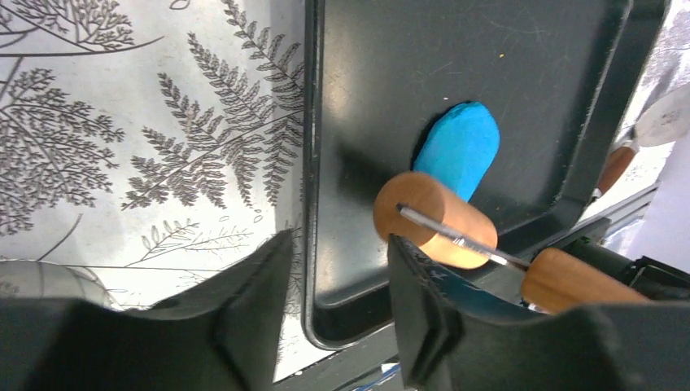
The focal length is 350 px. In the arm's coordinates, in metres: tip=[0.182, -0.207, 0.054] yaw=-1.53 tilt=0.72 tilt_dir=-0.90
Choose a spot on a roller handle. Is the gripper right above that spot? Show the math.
Roller handle: at (564, 284)
Where the gripper would land: (305, 213)
Gap right in the image ≈ 0.073 m
Gap up in the image ≈ -0.016 m
Image right, in the arm's axes = (cos(yaw), sin(yaw)) = (cos(-1.53), sin(-1.53)) = (0.041, -0.999)
Image up, in the arm's axes = (-sin(yaw), cos(yaw)) = (0.999, 0.041)
Move = gap right × image right + gap up × image up = 0.073 × (0.041, -0.999) + (-0.016) × (0.999, 0.041) = (-0.013, -0.074) m
New position = tip + move = (0.182, -0.207) + (-0.013, -0.074) = (0.169, -0.281) m
Distance to move = √((-0.013)² + (-0.074)²) = 0.075 m
Lined up (within 0.02 m)? 0.075 ≥ 0.02, so no
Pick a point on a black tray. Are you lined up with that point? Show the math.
Black tray: at (539, 57)
Where the gripper would land: (305, 213)
Gap right in the image ≈ 0.205 m
Gap up in the image ≈ 0.062 m
Image right, in the arm's axes = (cos(yaw), sin(yaw)) = (cos(-1.53), sin(-1.53)) = (0.041, -0.999)
Image up, in the arm's axes = (-sin(yaw), cos(yaw)) = (0.999, 0.041)
Move = gap right × image right + gap up × image up = 0.205 × (0.041, -0.999) + 0.062 × (0.999, 0.041) = (0.070, -0.202) m
New position = tip + move = (0.182, -0.207) + (0.070, -0.202) = (0.252, -0.409) m
Distance to move = √(0.070² + (-0.202)²) = 0.214 m
Lined up (within 0.02 m)? 0.214 ≥ 0.02, so no
